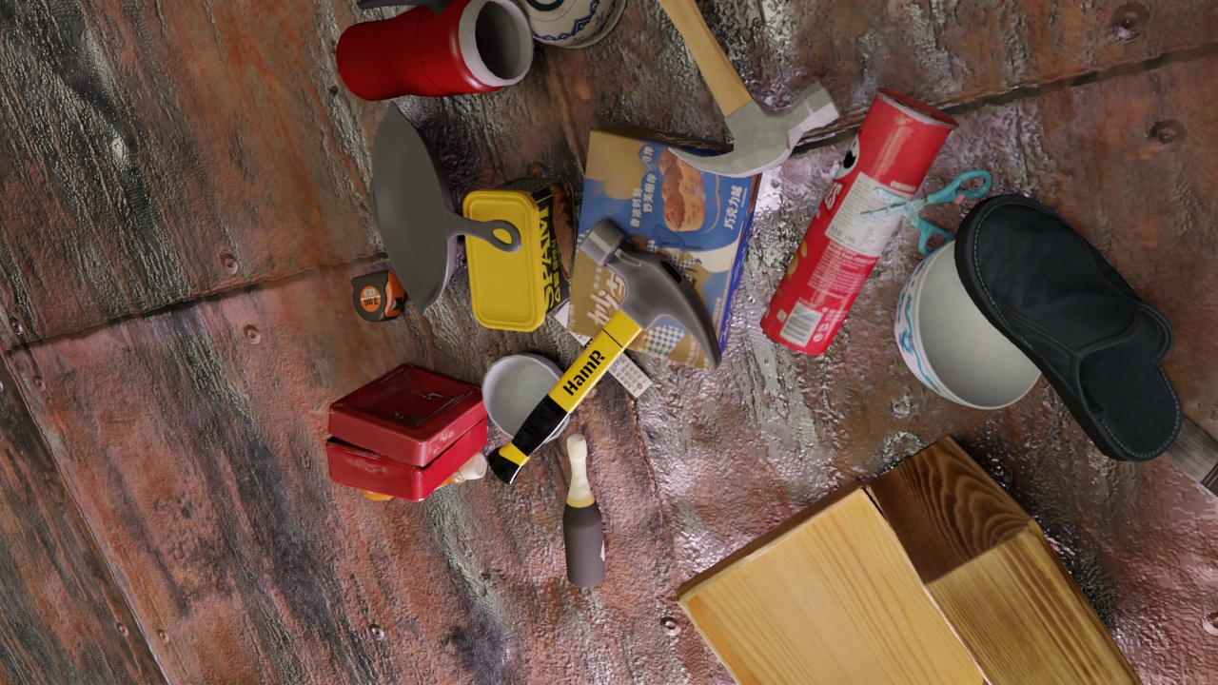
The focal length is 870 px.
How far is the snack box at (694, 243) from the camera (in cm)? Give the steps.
Edges: (677, 134), (634, 351)
Physical size ≈ 21.1 cm
Size in pixels = √((677 − 634)² + (351 − 134)²) = 221 px
Distance from the camera = focal length × physical size / size in pixels = 870 × 21.1 / 221 = 83.1 cm
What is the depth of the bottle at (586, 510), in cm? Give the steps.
Edges: (577, 433), (586, 588)
Physical size ≈ 17.7 cm
Size in pixels = √((586 − 577)² + (588 − 433)²) = 155 px
Distance from the camera = focal length × physical size / size in pixels = 870 × 17.7 / 155 = 99.3 cm
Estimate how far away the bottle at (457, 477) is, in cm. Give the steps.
Edges: (370, 500), (486, 461)
Physical size ≈ 14.8 cm
Size in pixels = √((486 − 370)² + (500 − 461)²) = 122 px
Distance from the camera = focal length × physical size / size in pixels = 870 × 14.8 / 122 = 105.5 cm
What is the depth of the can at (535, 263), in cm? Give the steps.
Edges: (519, 178), (519, 331)
Physical size ≈ 15.3 cm
Size in pixels = 331 − 178 = 153 px
Distance from the camera = focal length × physical size / size in pixels = 870 × 15.3 / 153 = 87.0 cm
